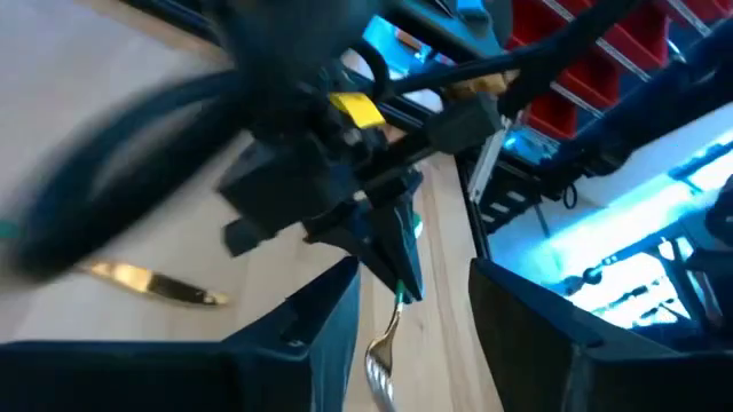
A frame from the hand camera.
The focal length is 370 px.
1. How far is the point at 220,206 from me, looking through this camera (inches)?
about 14.9 inches
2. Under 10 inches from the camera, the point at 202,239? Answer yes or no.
no
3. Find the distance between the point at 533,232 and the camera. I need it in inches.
about 85.3 inches
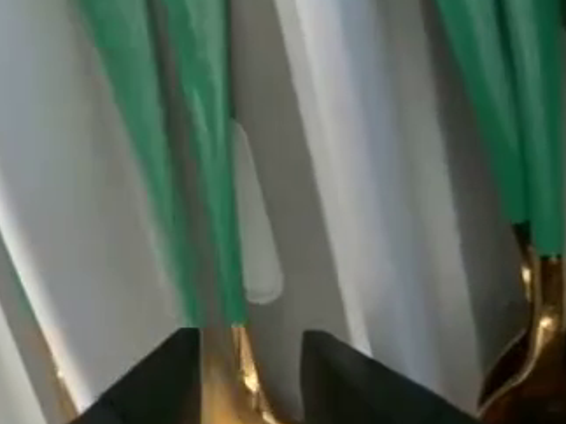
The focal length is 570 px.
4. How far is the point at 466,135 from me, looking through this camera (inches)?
about 4.4 inches
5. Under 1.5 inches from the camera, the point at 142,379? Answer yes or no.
no
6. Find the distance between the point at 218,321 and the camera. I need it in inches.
about 5.0 inches
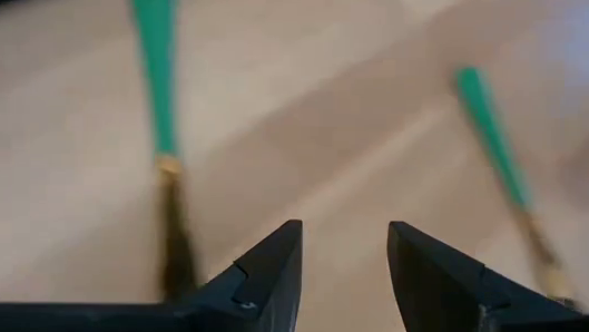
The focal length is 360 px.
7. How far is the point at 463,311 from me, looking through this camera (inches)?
about 2.4 inches
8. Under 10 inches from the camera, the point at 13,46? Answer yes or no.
yes
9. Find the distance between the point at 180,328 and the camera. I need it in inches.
about 1.3 inches
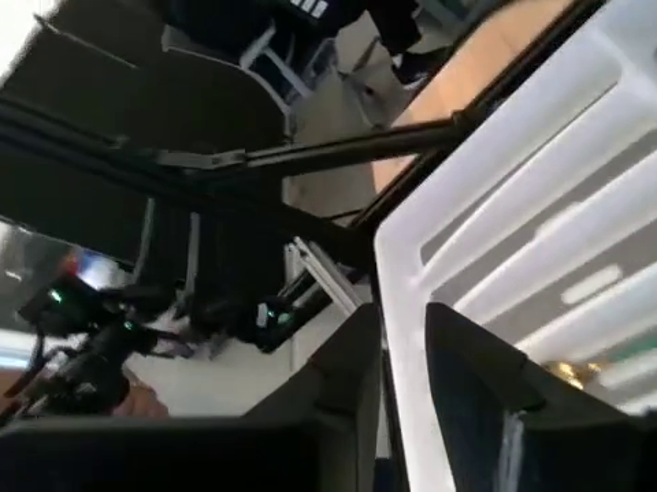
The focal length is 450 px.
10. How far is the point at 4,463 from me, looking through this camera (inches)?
about 1.5 inches
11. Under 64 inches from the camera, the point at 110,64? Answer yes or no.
no
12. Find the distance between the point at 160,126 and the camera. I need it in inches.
about 113.9 inches
